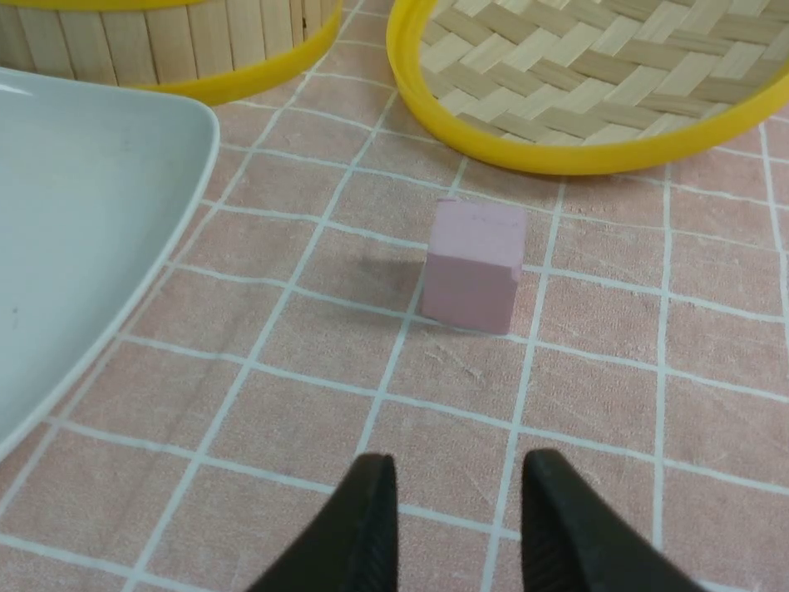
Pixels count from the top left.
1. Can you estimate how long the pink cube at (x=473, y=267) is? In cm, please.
4.7 cm
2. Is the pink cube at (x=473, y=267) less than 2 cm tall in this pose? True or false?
False
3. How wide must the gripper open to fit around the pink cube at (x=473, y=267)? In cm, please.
3.3 cm
